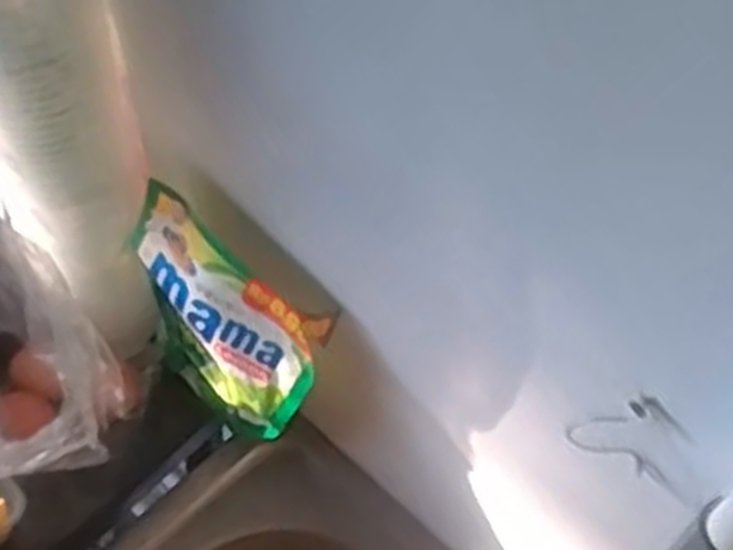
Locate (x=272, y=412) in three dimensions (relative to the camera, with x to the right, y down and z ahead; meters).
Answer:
(-0.063, 0.091, 0.702)

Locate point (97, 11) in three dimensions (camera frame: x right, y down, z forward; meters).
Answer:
(-0.145, -0.142, 0.569)

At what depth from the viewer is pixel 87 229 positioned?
67.9cm

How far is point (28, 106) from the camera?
58.3cm

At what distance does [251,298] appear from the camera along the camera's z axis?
655mm

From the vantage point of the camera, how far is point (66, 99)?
0.59m

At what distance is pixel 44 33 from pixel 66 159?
0.10m

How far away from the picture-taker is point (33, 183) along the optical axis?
631 millimetres

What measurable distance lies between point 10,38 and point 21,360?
321mm

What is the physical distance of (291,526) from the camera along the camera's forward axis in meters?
0.81

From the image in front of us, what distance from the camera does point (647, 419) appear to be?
490mm

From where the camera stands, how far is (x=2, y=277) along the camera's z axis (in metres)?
0.66

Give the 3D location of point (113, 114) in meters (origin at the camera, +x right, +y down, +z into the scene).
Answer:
(-0.149, -0.094, 0.622)

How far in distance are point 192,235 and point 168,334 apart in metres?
0.15

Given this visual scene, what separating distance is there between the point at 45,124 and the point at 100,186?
0.07 meters

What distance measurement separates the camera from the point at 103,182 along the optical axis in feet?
2.15
